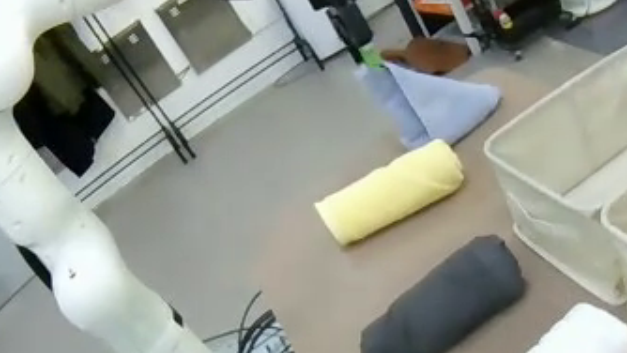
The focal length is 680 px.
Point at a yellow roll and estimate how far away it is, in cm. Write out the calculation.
Pixel: (419, 179)
Endpoints: (328, 224), (457, 159)
Size in the image = sqrt((457 - 328)^2 + (224 - 159)^2) = 144 px
Physical size ≈ 20.8 cm
Distance = focal length * physical size / size in the image = 680 * 20.8 / 144 = 98.2 cm
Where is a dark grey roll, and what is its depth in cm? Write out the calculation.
Pixel: (477, 282)
Endpoints: (418, 282), (461, 339)
Size in the image = sqrt((461 - 418)^2 + (339 - 282)^2) = 71 px
Physical size ≈ 8.2 cm
Distance = focal length * physical size / size in the image = 680 * 8.2 / 71 = 78.5 cm
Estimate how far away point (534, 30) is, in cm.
319.5
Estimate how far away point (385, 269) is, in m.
0.95
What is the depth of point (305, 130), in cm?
349.8
